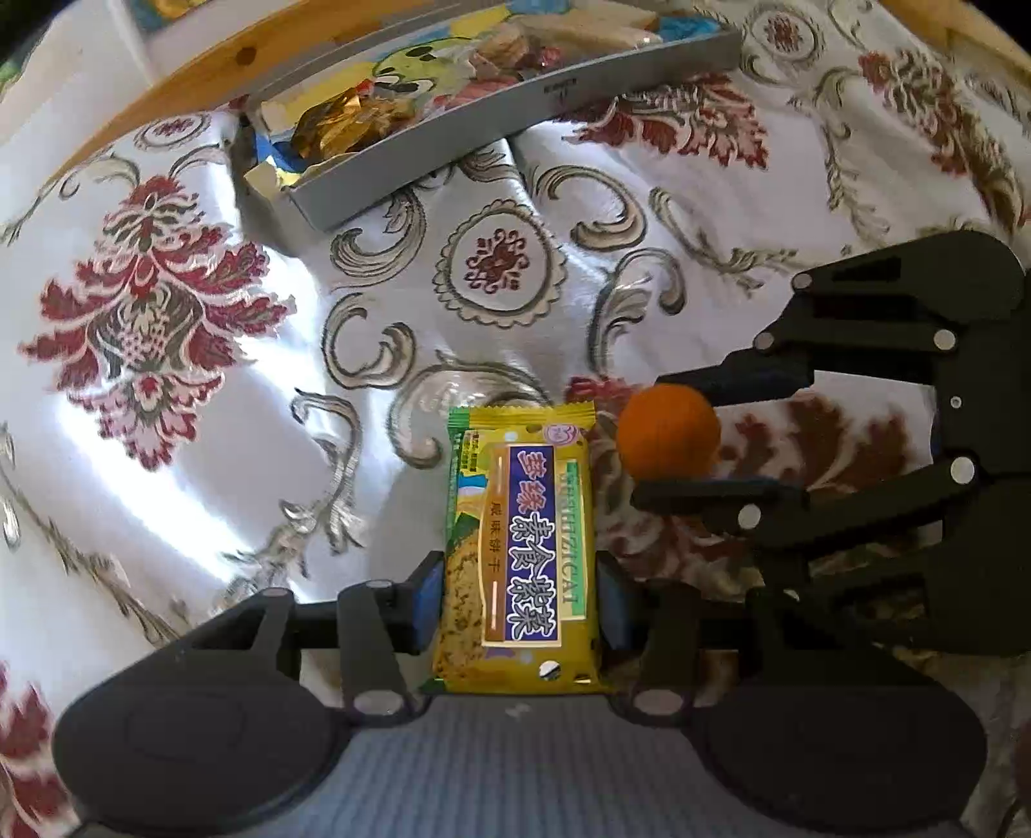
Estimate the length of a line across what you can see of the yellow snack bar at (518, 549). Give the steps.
Actual size ≈ 4.7 cm
Edge pixels: (447, 552), (593, 547)
Apparent size = √((593 - 447)² + (552 - 547)²) = 146 px
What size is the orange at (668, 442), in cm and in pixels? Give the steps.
Actual size ≈ 3.2 cm
Edge pixels: (666, 384), (670, 478)
Apparent size = √((670 - 666)² + (478 - 384)²) = 94 px
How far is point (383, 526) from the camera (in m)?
0.18
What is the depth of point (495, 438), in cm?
17.5
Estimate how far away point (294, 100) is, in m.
0.31
